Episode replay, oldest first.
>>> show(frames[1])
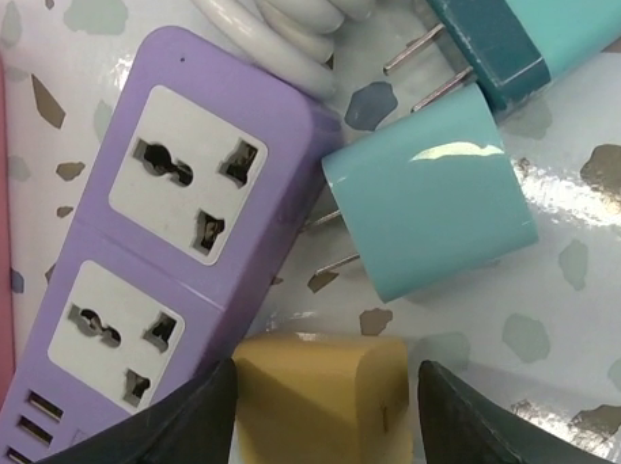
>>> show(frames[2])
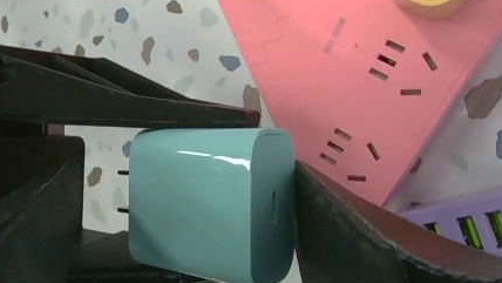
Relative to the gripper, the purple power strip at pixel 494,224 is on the right.
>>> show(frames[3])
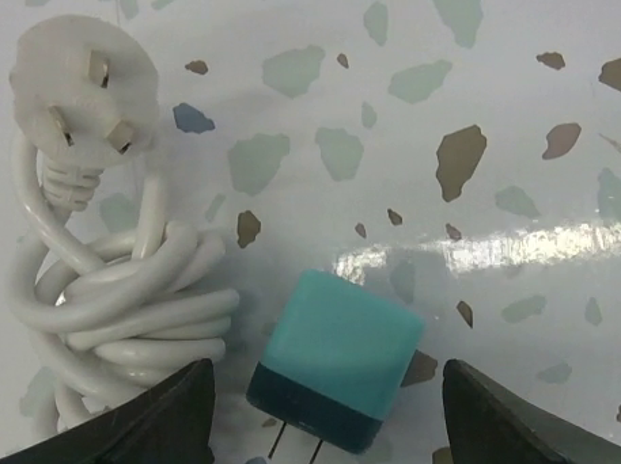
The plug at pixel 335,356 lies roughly 0.7 centimeters from the fingertips.
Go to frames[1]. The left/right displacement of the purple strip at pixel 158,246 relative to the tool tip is 4.3 centimeters to the left.
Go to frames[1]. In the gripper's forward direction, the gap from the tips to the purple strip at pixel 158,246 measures 1.8 centimeters.
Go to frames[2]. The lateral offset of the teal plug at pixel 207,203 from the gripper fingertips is 0.7 centimeters to the right.
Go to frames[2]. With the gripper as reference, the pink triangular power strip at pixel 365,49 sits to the right.
